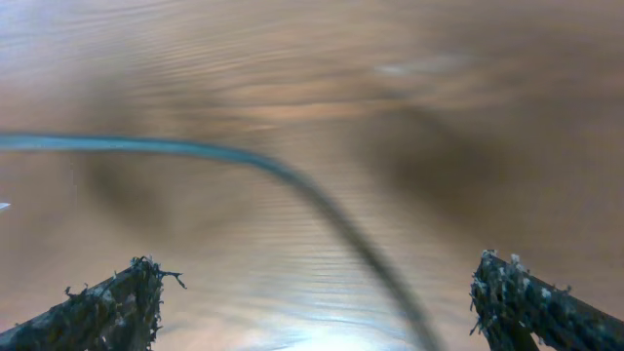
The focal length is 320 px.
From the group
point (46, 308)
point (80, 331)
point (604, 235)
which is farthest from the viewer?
point (46, 308)

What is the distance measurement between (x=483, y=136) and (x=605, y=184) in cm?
8.1

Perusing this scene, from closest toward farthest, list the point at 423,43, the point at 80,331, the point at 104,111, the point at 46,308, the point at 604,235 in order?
the point at 80,331 → the point at 604,235 → the point at 423,43 → the point at 46,308 → the point at 104,111

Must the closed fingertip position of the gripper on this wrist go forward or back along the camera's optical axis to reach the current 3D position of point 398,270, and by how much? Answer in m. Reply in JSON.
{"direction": "forward", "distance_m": 0.140}

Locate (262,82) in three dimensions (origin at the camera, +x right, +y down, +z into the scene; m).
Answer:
(-0.047, -0.094, 0.323)

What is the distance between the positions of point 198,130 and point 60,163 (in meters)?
0.196

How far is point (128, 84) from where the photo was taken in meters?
0.385

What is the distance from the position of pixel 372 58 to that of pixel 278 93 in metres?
0.096

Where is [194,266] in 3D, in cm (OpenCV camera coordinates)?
(-10.4, 8.4, 28.7)

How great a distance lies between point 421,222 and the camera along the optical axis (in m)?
0.240

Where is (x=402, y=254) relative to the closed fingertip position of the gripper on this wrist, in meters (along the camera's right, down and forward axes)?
(0.070, 0.026, 0.143)

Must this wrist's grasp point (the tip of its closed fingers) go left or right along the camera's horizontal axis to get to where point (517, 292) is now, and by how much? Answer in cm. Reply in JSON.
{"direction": "right", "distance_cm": 5.0}

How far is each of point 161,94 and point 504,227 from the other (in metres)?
0.363

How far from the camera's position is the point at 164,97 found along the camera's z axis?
360 mm

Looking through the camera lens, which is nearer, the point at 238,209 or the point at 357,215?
the point at 357,215

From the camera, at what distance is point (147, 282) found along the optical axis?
9.0 cm

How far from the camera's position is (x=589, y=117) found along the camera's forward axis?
0.740ft

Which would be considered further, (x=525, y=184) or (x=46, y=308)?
(x=46, y=308)

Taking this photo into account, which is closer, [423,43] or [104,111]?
[423,43]

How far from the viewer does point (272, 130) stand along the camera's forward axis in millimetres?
304

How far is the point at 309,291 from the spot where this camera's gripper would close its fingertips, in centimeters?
16.6

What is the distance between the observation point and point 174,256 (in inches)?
11.67

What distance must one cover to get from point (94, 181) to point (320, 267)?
280mm

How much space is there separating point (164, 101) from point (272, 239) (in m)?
0.210

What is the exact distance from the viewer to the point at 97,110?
15.32 inches

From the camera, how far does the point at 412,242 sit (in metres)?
0.238

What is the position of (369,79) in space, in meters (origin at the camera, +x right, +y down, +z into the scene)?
(0.055, -0.086, 0.288)
